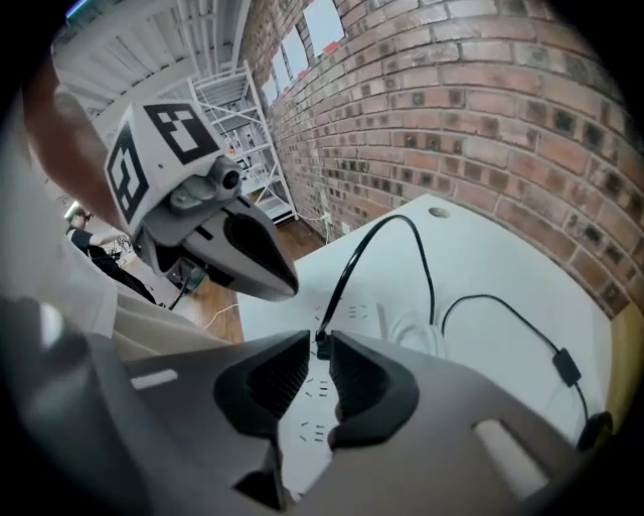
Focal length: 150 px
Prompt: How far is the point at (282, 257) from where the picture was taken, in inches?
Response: 5.8

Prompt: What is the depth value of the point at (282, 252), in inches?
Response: 6.0

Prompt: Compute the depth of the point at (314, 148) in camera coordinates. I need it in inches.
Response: 33.5

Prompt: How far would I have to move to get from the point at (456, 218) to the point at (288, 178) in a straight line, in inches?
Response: 68.2

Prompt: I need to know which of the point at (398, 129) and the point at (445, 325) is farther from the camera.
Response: point at (398, 129)

